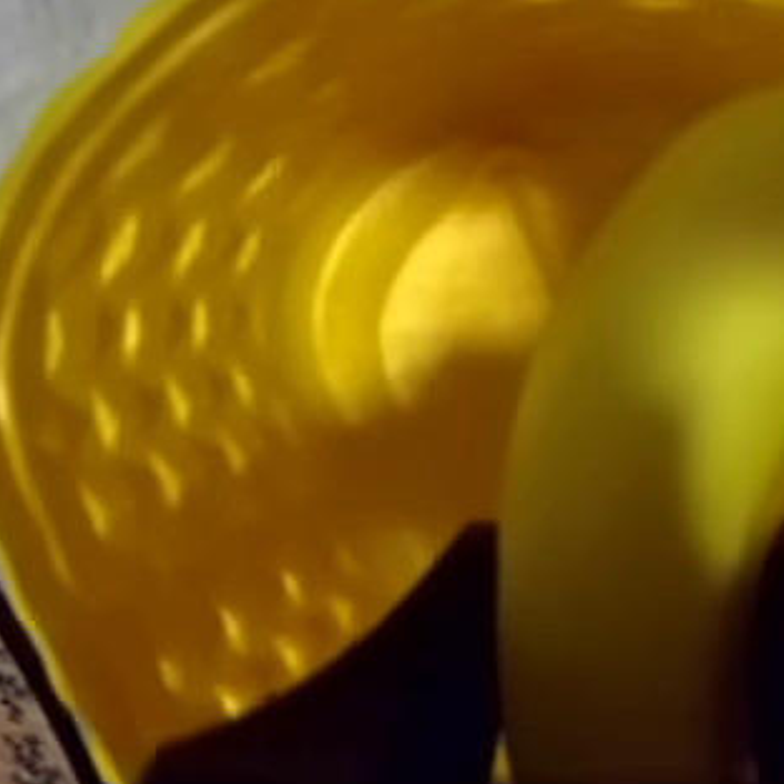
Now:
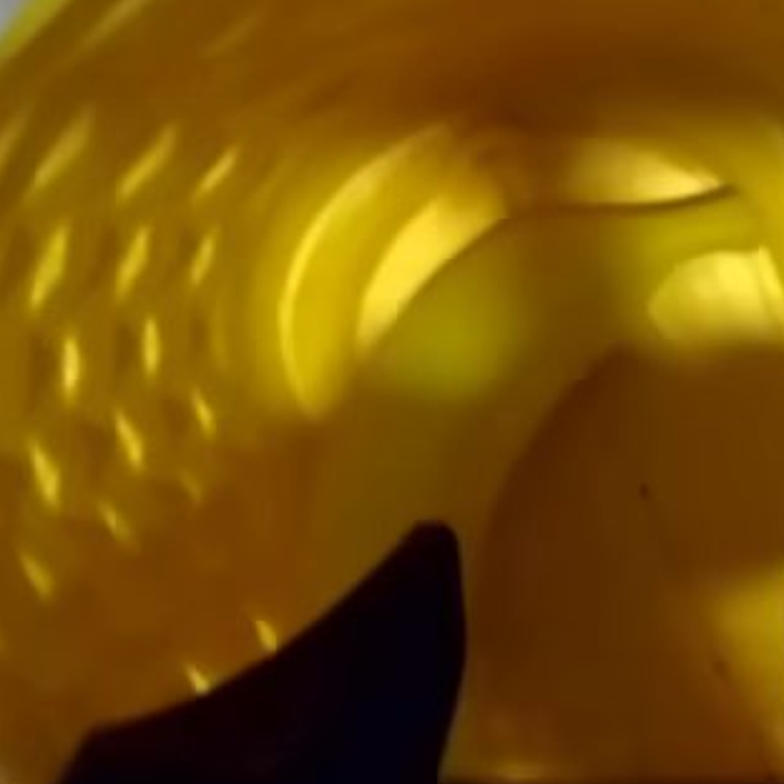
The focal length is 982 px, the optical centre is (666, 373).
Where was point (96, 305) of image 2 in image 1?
[155, 287]
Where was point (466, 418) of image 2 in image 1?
[474, 405]
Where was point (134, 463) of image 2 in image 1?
[180, 421]
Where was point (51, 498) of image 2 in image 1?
[109, 443]
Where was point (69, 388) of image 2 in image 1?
[128, 355]
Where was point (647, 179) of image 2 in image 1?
hidden
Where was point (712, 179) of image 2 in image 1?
hidden
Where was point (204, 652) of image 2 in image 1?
[232, 592]
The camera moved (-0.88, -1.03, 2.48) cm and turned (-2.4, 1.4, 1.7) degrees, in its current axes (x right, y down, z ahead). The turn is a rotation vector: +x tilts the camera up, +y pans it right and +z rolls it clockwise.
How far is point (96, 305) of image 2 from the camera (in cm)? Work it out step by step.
In image 1: (155, 287)
Lens distortion: too large to triangulate
Estimated depth ≈ 14.6 cm
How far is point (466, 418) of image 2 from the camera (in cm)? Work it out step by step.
In image 1: (474, 405)
Lens distortion: small
Without the rotation = (474, 405) rotated by (2.4, -1.4, -1.7) degrees = (450, 370)
Disparity in y = 370 - 418 = -48 px
Pixels from centre = 370 - 373 = -3 px
Depth = (focal length * move down - pixels from centre * move ahead) / disparity = (982 * (-1.03) - (-3) * 2.48) / (-48) = (-1011.46 - (-7.44)) / (-48) = -1004.02 / (-48) = 20.9 cm
